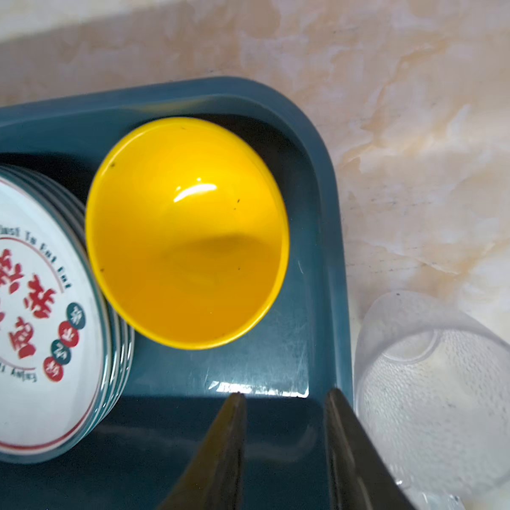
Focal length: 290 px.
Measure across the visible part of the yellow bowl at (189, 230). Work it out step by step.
Real span ≈ 10.9 cm
Edges: (176, 118), (199, 348)
Span in the image = sqrt((199 - 176)^2 + (348 - 118)^2) = 231 px
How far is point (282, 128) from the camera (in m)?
0.13
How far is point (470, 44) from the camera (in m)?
0.17
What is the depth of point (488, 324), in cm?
18.6
